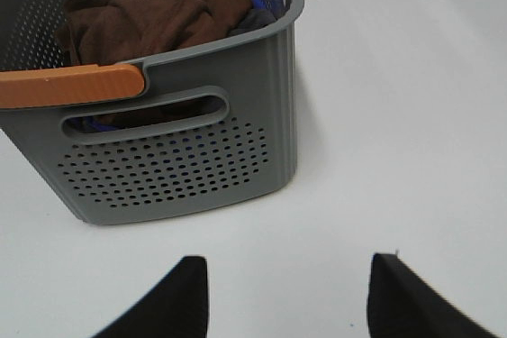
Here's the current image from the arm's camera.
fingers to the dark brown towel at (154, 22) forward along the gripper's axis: 34 centimeters
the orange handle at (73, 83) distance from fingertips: 24 centimeters
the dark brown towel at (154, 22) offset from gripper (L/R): 12 centimeters left
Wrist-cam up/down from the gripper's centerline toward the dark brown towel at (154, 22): Up
